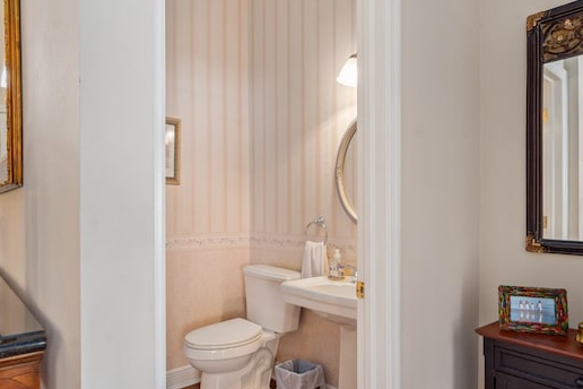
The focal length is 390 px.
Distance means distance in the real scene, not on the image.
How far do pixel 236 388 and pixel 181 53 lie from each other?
224 centimetres

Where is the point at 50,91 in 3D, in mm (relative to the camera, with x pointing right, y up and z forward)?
(-527, 226, 819)

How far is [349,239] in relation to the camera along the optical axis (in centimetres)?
233

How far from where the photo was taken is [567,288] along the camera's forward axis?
65.7 inches

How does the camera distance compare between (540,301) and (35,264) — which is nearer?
(35,264)

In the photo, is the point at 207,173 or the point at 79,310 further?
the point at 207,173

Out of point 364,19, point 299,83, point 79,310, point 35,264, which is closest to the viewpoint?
point 79,310

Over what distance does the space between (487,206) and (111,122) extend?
1727 mm

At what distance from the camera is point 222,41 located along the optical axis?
2.92 metres

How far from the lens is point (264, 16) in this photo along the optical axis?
9.59ft

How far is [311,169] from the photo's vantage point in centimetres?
258

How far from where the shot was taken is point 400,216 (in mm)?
1369

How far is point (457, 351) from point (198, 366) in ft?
4.45

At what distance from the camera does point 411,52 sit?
1452 mm

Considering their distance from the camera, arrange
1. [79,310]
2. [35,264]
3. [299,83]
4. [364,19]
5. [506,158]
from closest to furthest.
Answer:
[79,310] < [35,264] < [364,19] < [506,158] < [299,83]

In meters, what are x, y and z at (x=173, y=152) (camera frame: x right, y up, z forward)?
(-0.82, 0.29, 2.66)

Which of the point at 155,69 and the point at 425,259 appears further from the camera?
the point at 425,259

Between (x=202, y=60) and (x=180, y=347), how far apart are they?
205 centimetres

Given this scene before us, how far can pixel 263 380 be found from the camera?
2.53m

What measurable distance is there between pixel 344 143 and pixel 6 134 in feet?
5.54

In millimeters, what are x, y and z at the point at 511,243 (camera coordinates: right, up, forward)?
(980, -221, 1814)

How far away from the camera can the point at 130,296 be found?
712 mm

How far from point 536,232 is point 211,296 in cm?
202
